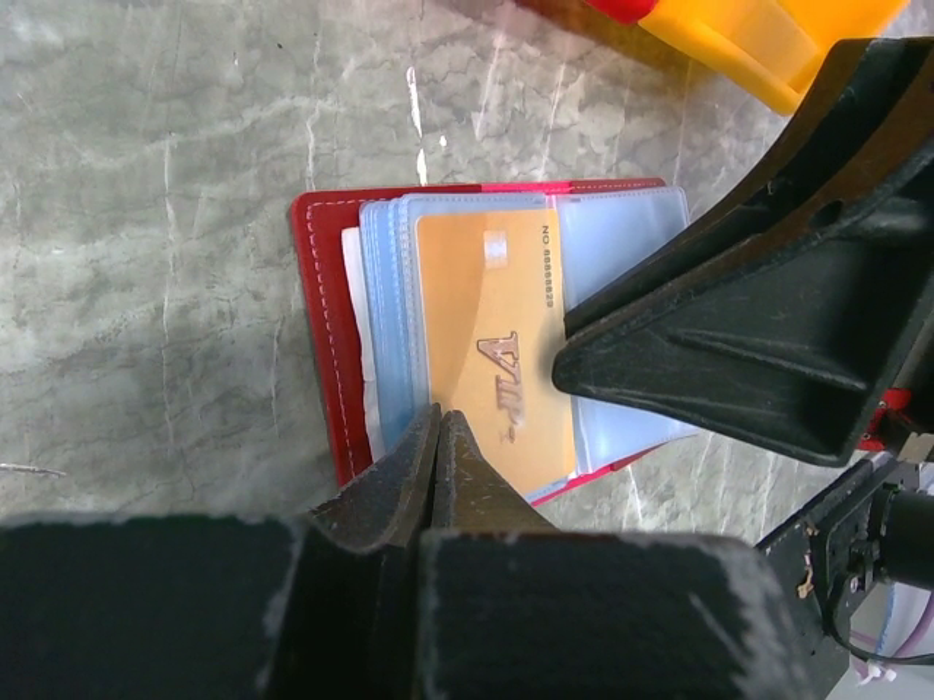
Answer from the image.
> How far forward along the approach axis does the yellow bin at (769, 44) sit relative to the gripper's fingertips? [centimeters] Tell me briefly.
Something like 14.0 centimetres.
> How far is the red cover at (323, 215) from the end effector fingertips? [centimeters] Tell me briefly.
It measures 6.0 centimetres.
> How far should you strafe to line up with the yellow bin? [centimeters] Tell me briefly.
11.6 centimetres right, roughly.
